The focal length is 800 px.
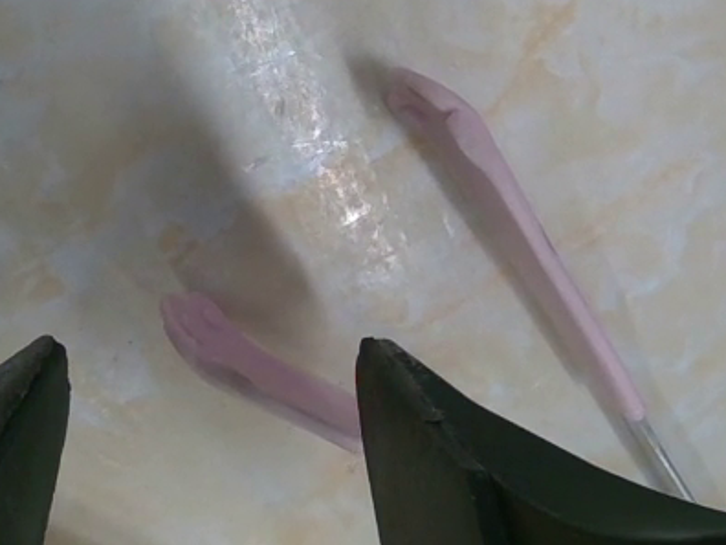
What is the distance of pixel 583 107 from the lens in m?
0.177

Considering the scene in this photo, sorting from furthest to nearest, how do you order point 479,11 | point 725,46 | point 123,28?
1. point 725,46
2. point 479,11
3. point 123,28

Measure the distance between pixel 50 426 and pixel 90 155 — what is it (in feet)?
0.167

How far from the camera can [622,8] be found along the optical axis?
0.172 m

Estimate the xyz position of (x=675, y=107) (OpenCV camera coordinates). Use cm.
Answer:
(6.7, -3.6, 18.4)

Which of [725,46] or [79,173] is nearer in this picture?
[79,173]

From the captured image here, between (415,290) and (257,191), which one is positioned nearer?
(257,191)

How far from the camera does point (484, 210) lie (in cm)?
17.7

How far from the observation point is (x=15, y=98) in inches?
5.37

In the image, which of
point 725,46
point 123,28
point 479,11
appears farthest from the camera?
point 725,46

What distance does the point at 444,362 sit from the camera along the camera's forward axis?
188mm

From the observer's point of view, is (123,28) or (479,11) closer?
(123,28)

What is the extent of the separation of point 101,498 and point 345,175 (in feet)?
0.291

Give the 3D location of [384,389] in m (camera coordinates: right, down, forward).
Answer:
(0.003, 0.018, 0.127)

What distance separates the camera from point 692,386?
0.704 feet

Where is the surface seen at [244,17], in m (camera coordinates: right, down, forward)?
(-0.022, -0.048, 0.146)

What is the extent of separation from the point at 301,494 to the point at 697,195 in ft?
0.375

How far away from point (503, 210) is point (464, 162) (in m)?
0.015

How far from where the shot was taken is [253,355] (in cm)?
17.1

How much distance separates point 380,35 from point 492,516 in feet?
0.338

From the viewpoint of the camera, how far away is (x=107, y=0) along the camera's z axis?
136 mm

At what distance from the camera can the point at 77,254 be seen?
0.493 ft
